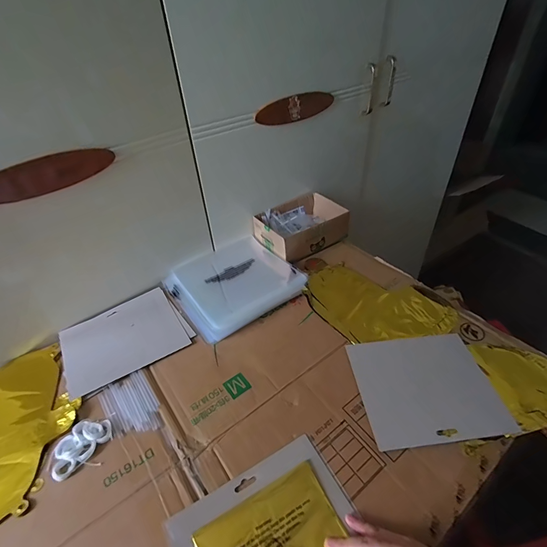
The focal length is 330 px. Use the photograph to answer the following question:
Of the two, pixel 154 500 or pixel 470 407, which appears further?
pixel 470 407

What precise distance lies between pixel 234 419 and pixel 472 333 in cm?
42.6

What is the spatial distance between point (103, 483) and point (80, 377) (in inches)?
7.06

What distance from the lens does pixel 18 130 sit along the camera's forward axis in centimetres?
96.8

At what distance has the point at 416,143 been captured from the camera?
1379mm

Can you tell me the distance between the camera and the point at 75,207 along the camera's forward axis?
640 mm

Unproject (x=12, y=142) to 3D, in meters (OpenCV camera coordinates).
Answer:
(-0.769, -0.386, 0.978)

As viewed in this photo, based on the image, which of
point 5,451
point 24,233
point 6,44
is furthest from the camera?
point 6,44

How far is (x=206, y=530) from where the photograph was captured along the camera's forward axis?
1.209 feet

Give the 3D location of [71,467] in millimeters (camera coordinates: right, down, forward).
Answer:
(-261, 250, 428)

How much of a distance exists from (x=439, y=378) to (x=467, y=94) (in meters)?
0.988

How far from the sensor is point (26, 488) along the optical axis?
16.36 inches

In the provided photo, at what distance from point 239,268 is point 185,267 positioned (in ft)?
0.378

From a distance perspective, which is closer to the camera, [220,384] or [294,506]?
[294,506]

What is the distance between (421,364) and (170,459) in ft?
1.380

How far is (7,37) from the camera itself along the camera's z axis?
2.742ft

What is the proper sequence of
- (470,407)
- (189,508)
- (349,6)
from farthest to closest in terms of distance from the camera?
(349,6) → (470,407) → (189,508)

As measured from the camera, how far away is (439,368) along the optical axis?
1.806 feet

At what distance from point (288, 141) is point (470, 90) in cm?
70.5

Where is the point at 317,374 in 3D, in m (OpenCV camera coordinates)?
(0.068, 0.157, 0.517)

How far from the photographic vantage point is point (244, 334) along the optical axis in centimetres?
58.4

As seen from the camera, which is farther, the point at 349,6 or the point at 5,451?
the point at 349,6

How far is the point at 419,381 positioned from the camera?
57.1 cm
